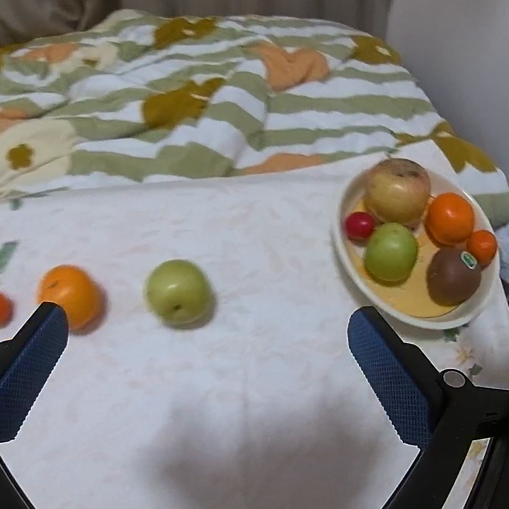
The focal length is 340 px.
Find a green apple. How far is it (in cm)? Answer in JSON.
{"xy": [180, 296], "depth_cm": 25.5}
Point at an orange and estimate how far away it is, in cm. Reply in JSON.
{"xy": [451, 213], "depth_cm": 27.9}
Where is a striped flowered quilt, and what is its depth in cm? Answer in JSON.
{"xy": [141, 97], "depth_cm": 75.6}
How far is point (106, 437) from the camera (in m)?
0.221
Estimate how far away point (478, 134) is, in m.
0.726
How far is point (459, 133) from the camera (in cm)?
81.6
